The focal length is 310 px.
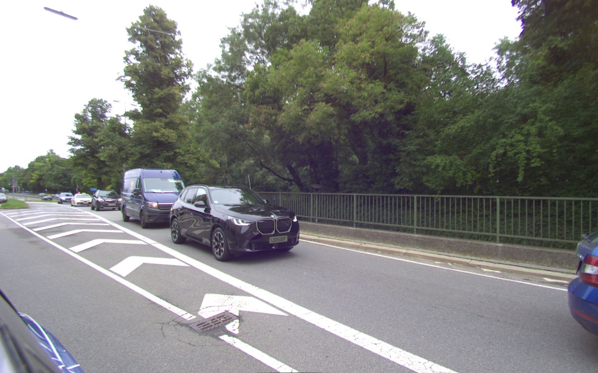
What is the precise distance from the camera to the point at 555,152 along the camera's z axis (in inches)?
429

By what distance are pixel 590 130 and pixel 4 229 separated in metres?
22.6

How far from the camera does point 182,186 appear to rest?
1424 cm

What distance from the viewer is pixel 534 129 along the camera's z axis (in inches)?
376

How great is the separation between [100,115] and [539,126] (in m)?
56.1

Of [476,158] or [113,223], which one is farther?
[113,223]

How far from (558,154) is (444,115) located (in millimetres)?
4059

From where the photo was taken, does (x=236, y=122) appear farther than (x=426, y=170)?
Yes

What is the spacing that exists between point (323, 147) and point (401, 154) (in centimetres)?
620

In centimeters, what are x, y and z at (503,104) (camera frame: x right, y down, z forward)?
(708, -265, 1051)

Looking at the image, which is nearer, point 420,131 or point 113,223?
point 420,131

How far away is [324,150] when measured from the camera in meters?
18.8

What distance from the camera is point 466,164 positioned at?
12.0 meters

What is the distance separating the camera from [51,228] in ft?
43.8

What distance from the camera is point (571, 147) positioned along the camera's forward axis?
1029 centimetres

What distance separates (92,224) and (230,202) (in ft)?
33.2

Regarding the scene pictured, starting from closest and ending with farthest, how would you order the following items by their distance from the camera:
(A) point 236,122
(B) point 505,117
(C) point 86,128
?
(B) point 505,117
(A) point 236,122
(C) point 86,128

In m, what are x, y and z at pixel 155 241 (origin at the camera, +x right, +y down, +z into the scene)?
(-4.27, 1.67, 9.59)

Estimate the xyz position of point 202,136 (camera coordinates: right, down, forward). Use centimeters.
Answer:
(-604, -314, 2053)

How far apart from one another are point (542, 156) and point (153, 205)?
14414mm

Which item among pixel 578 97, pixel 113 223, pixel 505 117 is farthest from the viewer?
pixel 113 223

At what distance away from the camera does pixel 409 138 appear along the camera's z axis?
14817mm

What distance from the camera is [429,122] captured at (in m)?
13.2
